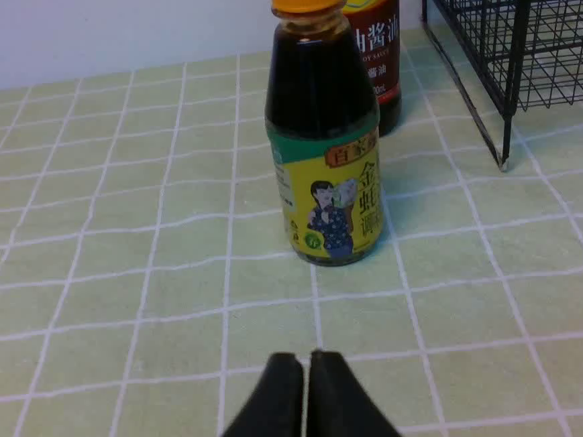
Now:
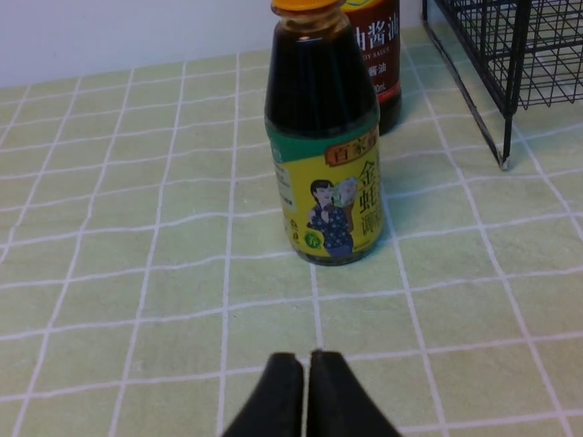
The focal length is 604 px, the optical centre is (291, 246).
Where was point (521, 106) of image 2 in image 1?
[520, 107]
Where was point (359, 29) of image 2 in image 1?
[359, 31]
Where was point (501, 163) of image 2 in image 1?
[500, 165]
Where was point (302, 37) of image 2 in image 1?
[303, 39]
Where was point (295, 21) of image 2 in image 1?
[295, 23]
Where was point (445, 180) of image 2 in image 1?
[444, 181]
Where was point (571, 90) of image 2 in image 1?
[570, 91]
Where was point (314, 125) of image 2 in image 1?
[314, 126]
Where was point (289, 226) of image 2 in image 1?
[289, 227]
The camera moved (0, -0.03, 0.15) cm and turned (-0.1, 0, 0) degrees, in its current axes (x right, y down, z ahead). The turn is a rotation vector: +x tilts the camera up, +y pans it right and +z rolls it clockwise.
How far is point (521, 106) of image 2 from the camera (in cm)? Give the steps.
Match in image 1: (520, 107)
Lens distortion: small
With the camera's turn undone = (520, 107) rotated by (0.1, 0, 0) degrees = (520, 106)
Disparity in x = 520 - 521 = -1 px, too small to triangulate
Depth ~ 43.6 cm
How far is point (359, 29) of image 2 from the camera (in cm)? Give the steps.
Match in image 1: (359, 31)
Lens distortion: small
With the camera's turn undone = (359, 31) rotated by (0.1, 0, 0) degrees = (359, 30)
Disparity in y = 30 - 29 = 1 px, too small to triangulate
Depth ~ 37.3 cm
